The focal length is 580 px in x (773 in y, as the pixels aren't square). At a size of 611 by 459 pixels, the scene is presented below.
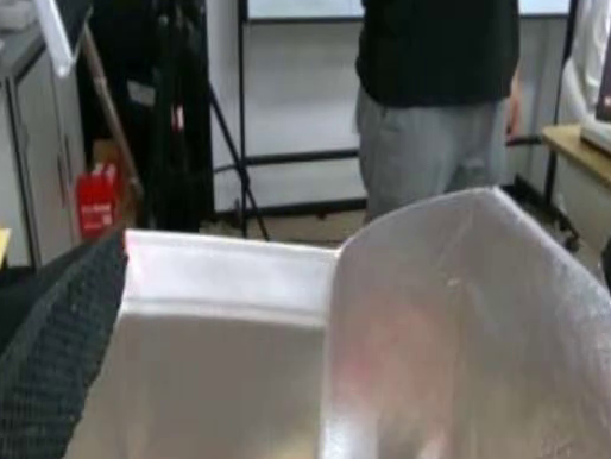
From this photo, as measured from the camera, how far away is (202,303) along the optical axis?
0.930 ft

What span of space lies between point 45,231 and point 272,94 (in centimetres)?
113.4

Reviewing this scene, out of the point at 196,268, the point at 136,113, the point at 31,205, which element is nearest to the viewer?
the point at 196,268

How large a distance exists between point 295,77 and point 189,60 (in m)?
0.76

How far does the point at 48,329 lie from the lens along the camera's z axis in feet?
0.29

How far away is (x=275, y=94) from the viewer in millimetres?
2605

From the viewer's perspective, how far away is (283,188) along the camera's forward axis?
275.7 cm

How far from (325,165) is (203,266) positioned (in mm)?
2443

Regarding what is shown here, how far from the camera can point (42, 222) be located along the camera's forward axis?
1.76 metres

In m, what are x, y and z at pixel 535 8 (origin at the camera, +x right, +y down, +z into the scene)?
(1.078, -0.771, 2.658)

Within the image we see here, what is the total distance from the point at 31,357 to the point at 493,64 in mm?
1197

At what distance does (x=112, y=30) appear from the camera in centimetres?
242.2

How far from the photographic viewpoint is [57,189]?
200.0 centimetres

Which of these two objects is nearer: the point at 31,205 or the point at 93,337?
the point at 93,337

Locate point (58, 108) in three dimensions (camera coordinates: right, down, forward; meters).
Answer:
(-0.869, -0.319, 2.052)

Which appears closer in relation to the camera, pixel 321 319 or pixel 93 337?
pixel 93 337

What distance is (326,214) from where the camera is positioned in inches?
111.27

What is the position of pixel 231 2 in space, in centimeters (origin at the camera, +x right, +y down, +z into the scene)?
(-30.0, -69.7, 237.3)

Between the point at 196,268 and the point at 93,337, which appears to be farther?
the point at 196,268

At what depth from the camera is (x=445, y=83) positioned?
45.29 inches

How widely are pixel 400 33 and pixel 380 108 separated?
12.7cm

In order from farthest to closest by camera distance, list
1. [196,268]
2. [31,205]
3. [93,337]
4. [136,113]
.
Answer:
[136,113], [31,205], [196,268], [93,337]

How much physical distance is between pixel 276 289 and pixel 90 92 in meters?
2.43
